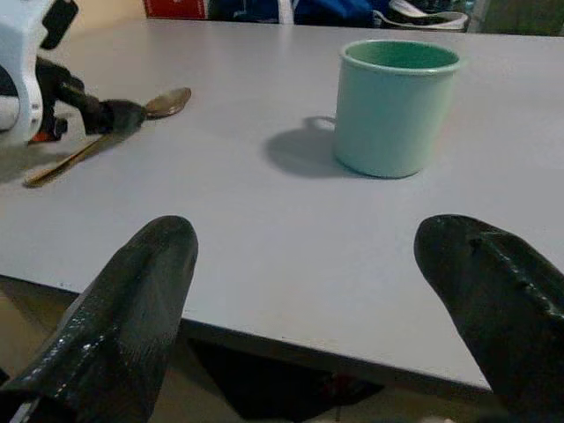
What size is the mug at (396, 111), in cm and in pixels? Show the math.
Actual span ≈ 10.7 cm
Endpoints: (391, 177), (402, 41)
Span in the image = √((402 − 391)² + (177 − 41)²) = 136 px
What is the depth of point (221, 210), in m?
0.235
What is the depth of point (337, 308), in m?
0.174
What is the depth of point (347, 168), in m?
0.275
